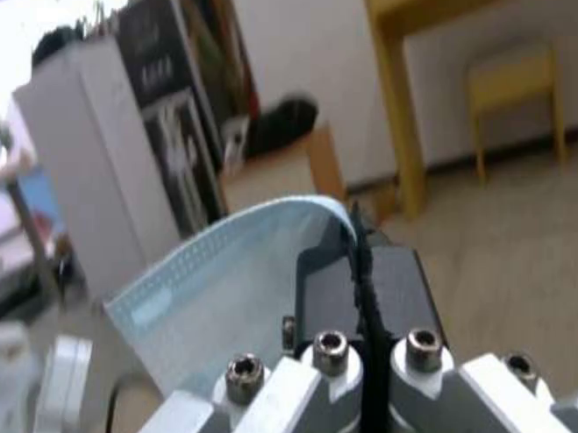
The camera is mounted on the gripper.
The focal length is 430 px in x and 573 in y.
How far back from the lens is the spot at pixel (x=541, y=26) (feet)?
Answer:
6.2
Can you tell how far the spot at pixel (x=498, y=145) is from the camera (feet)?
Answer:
6.8
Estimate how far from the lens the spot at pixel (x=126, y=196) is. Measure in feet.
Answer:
7.4
